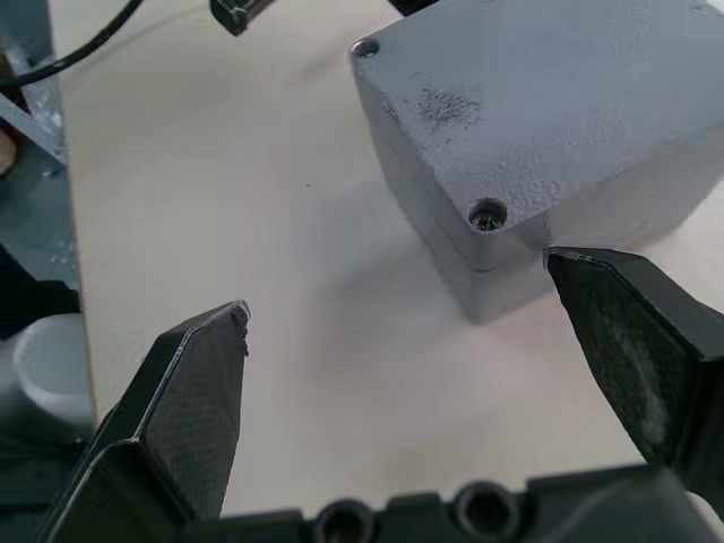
In terms of depth, which comes first from the camera: the spot at x=439, y=364 or the spot at x=718, y=134?
Of the spot at x=718, y=134 and the spot at x=439, y=364, the one nearer the lens is the spot at x=718, y=134.
Measure the straight-line distance from the spot at x=411, y=378 to the spot at x=566, y=70.
The distance of the spot at x=411, y=378 from the spot at x=566, y=70 is about 8.9 cm.
What's the 3D distance the spot at x=402, y=24 to the spot at x=402, y=208?
The distance of the spot at x=402, y=24 from the spot at x=402, y=208 is about 6.1 cm.
How far is the spot at x=127, y=395 from the spot at x=718, y=134?
As the crow flies, the spot at x=127, y=395 to the spot at x=718, y=134 is 12.3 cm.
Distance of the spot at x=402, y=24 from the lens?
The spot at x=402, y=24 appears at a camera distance of 11.3 cm.
